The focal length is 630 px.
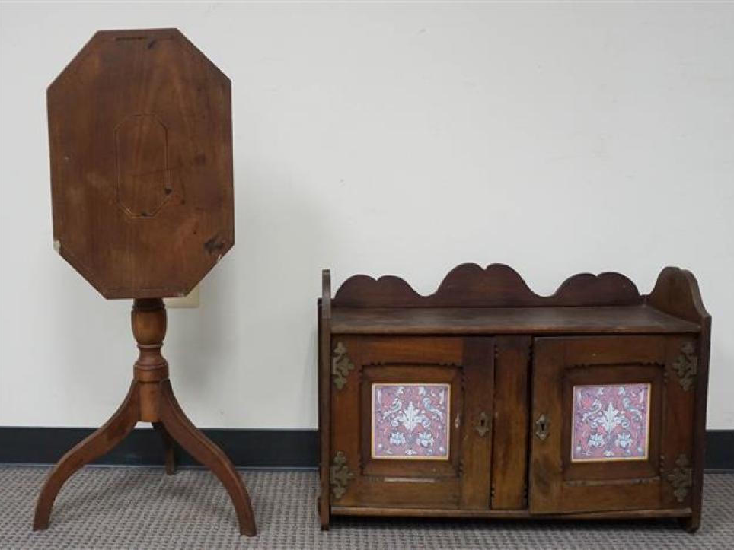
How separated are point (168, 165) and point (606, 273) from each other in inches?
50.2

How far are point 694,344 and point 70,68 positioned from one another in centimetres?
168

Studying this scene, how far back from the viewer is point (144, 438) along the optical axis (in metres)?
2.07

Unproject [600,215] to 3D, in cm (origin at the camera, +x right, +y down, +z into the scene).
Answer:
(73, -19, 197)

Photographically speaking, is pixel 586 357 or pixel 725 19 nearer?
pixel 586 357

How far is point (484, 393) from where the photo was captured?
1613 mm

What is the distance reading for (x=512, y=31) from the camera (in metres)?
1.92

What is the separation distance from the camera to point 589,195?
196 centimetres

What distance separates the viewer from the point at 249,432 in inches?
80.8

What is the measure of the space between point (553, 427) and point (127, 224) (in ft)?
3.86

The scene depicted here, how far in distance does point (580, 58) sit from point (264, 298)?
48.2 inches

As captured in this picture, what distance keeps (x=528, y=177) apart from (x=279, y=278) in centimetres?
84

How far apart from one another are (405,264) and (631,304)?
0.69 metres

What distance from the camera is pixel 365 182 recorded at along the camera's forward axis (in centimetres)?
196

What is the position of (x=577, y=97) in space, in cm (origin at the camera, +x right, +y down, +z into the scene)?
(65, -54, 193)

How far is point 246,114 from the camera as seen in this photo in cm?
195

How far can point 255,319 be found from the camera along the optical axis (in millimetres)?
2017

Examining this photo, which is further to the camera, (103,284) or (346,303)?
(346,303)

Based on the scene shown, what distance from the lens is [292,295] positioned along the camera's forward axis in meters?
2.01

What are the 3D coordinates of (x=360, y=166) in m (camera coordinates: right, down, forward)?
(-0.02, -0.34, 1.96)
